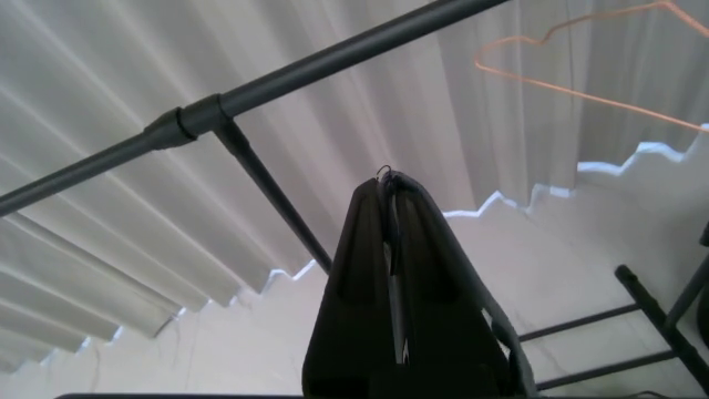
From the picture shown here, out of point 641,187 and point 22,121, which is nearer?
point 22,121

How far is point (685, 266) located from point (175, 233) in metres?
1.69

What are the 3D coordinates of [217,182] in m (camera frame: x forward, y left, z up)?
(1.196, 0.445, 0.068)

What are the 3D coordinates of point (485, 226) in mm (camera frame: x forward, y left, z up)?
(1429, -531, -95)

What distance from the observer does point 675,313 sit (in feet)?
3.05

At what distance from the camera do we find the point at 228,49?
89.9cm

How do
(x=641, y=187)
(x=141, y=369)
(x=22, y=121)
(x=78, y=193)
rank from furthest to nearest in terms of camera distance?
(x=141, y=369)
(x=641, y=187)
(x=78, y=193)
(x=22, y=121)

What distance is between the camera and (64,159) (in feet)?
3.34

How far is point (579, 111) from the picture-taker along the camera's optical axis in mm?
1128

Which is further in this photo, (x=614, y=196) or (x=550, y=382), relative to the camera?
(x=614, y=196)

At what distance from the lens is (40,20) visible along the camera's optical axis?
2.478 feet

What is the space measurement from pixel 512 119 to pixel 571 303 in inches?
24.57

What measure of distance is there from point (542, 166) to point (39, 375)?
2490 millimetres

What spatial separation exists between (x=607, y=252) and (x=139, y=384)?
191.4 centimetres

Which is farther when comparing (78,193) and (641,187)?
(641,187)

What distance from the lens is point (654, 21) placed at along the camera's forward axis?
97.6 cm

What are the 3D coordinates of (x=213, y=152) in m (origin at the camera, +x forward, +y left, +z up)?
(1.113, 0.428, 0.156)

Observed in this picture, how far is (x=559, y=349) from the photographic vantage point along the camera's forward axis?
42.76 inches

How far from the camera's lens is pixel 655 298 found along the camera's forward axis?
107.8cm

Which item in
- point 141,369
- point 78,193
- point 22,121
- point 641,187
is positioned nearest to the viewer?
point 22,121

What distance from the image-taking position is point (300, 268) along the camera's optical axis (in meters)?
1.59

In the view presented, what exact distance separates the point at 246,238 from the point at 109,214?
474 millimetres

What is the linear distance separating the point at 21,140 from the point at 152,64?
0.43 metres
